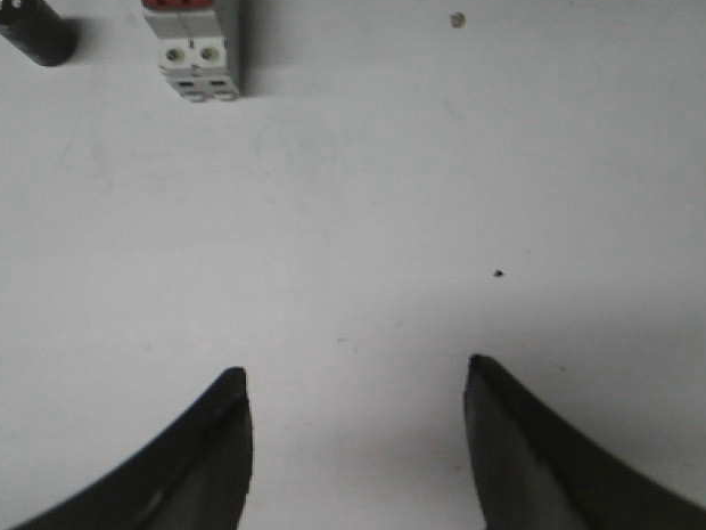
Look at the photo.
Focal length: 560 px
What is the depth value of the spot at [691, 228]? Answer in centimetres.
Approximately 32.6 cm.
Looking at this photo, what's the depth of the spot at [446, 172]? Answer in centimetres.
It's roughly 32.9 cm from the lens.
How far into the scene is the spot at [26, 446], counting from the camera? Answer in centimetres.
It's roughly 30.9 cm from the lens.
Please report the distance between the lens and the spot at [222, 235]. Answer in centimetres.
Maybe 32.5 cm.
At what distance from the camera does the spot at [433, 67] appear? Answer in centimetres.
The spot at [433, 67] sits about 33.8 cm away.
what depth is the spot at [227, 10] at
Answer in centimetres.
30.0 cm, roughly.
